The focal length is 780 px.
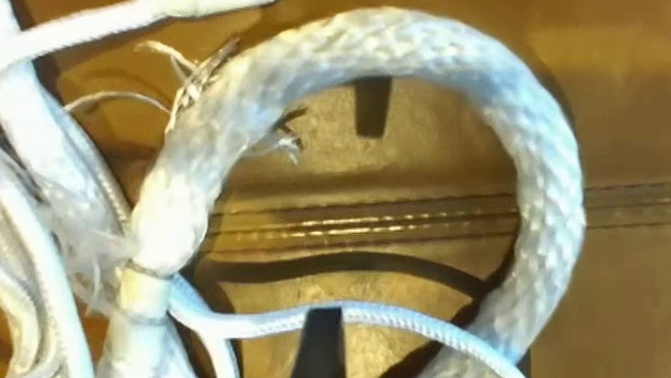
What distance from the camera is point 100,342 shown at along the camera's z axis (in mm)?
231

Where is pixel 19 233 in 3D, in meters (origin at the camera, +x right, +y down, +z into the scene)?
(-0.080, 0.012, 0.209)

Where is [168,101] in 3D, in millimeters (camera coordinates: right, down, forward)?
(-44, -23, 219)

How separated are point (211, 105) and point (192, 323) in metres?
0.065

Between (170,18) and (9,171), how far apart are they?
0.057 meters

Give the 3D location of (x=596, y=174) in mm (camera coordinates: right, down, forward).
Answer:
(76, -4, 222)

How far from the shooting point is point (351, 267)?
0.233 meters

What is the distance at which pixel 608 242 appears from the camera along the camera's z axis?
8.99 inches

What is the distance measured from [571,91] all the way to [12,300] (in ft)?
0.533

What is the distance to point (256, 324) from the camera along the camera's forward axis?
0.227m

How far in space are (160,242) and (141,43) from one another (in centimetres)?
5.3

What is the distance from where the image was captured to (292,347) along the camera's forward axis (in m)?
0.240

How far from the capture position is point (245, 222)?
23.0 centimetres

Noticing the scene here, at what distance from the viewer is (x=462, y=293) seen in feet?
0.764

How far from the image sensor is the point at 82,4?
8.42 inches

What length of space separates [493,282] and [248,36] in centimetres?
9.9

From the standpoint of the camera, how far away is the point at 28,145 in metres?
0.214

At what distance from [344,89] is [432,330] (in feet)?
0.233
